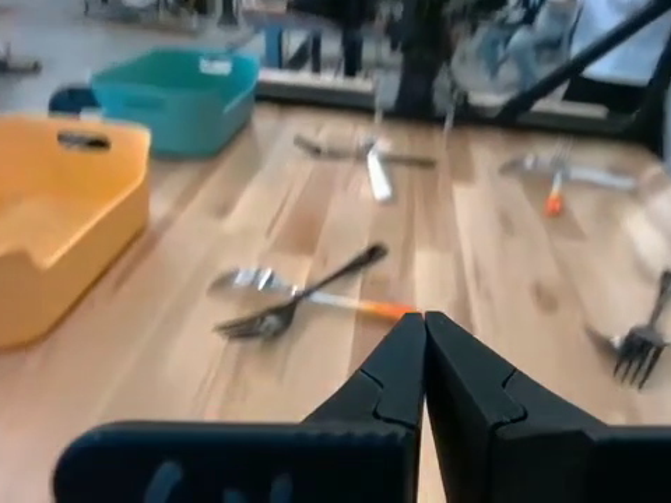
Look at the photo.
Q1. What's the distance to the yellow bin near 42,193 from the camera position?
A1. 40.9 centimeters

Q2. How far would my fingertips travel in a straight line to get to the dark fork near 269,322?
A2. 23.7 centimeters

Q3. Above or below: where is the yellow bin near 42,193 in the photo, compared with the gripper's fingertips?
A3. above

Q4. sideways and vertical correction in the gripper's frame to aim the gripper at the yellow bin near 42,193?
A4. 32.5 centimeters to the left / 3.1 centimeters down

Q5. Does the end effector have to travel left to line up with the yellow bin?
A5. yes

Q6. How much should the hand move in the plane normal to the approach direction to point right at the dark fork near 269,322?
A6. 9.5 centimeters to the left / 10.0 centimeters down

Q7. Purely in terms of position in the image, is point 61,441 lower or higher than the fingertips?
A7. lower

